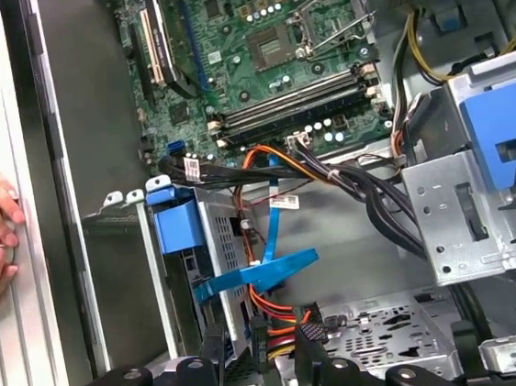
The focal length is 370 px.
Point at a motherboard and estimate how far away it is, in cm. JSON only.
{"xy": [244, 61], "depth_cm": 37.0}
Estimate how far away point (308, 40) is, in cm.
34.7
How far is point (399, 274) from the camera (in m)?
0.33
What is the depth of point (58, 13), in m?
0.29
